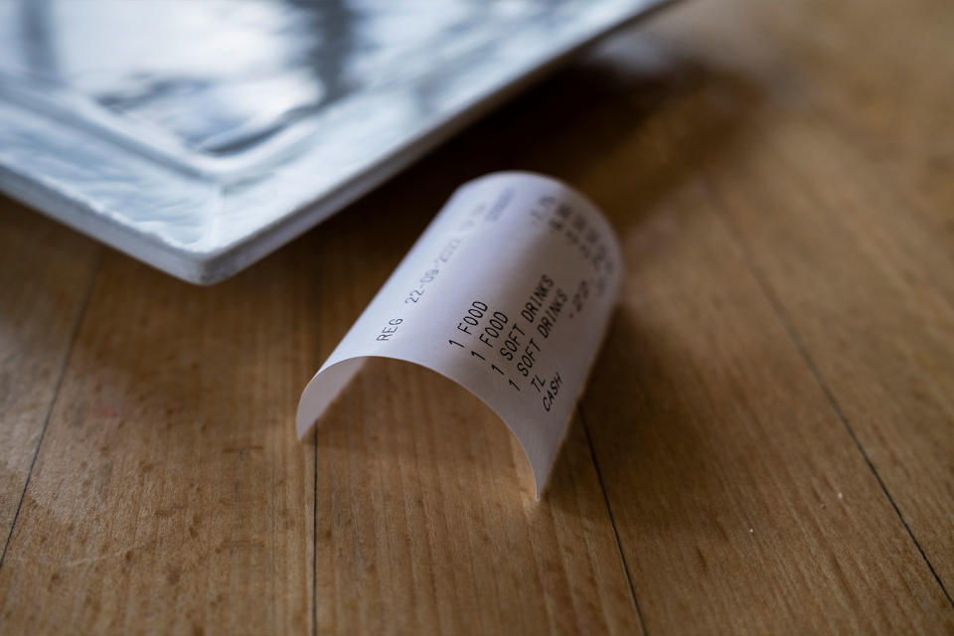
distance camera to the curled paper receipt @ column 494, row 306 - 174 mm
